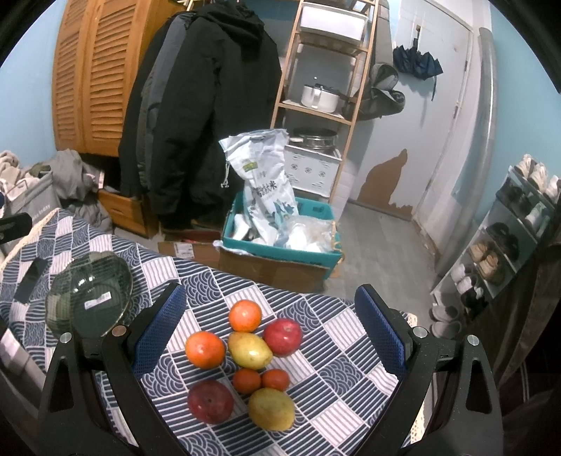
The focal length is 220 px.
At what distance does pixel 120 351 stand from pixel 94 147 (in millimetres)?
1082

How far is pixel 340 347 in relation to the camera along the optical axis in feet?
1.215

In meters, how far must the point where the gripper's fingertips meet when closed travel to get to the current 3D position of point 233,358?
0.256

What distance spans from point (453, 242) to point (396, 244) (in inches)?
17.13

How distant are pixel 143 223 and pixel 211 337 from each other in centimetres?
79.7

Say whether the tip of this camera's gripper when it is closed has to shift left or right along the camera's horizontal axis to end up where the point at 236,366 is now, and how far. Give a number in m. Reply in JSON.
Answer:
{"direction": "left", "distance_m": 0.062}

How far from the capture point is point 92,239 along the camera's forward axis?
433 millimetres

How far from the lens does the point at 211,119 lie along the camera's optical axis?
0.584 metres

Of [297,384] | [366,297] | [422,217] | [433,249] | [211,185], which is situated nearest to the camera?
[366,297]

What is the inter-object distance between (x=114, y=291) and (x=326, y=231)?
56.0 cm

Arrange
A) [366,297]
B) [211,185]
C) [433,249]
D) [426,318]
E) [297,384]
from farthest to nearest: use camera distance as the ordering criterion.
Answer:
[433,249]
[426,318]
[211,185]
[297,384]
[366,297]

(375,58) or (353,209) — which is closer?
(375,58)

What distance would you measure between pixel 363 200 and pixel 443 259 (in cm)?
81.4

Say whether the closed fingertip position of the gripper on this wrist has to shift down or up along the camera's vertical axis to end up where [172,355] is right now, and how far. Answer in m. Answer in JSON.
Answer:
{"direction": "down", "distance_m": 0.185}

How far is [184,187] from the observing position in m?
0.712

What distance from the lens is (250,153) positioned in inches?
22.64

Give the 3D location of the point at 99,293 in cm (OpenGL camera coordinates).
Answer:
(-37.6, -14.5, -34.7)

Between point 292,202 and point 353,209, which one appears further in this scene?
point 353,209

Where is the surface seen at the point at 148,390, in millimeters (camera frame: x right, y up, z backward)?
(-195, -260, -228)

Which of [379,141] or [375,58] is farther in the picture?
[379,141]

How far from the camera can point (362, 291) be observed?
100mm

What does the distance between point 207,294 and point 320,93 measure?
28.92 inches

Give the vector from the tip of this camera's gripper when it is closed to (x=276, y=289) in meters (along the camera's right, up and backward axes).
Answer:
(0.010, -0.094, -0.307)

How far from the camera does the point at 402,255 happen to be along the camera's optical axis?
1261 millimetres

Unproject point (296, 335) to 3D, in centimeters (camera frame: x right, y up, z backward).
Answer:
(4.1, -18.3, -32.9)

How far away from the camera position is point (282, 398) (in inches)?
9.59

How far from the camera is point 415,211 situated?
161.1 cm
